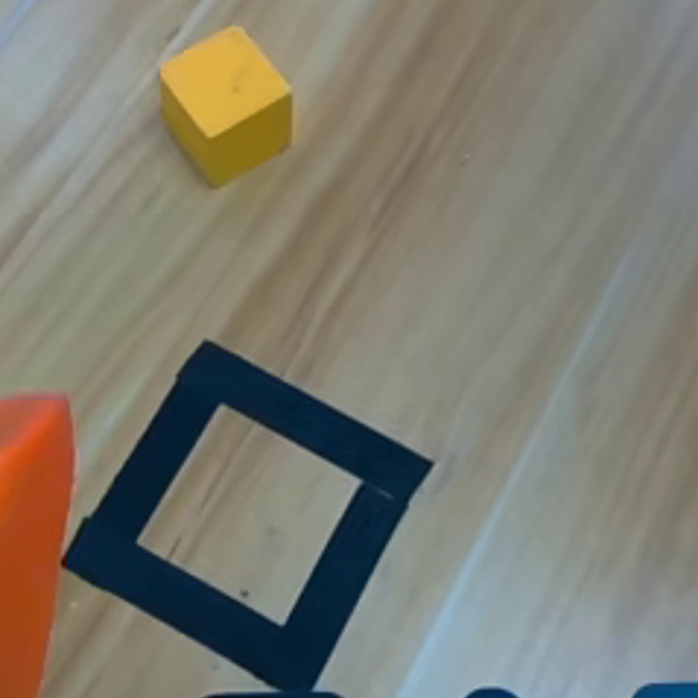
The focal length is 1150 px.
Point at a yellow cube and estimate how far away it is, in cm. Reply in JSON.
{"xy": [226, 103], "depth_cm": 44.9}
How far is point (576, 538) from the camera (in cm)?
42.8
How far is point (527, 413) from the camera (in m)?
0.446
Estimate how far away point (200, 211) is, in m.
0.475
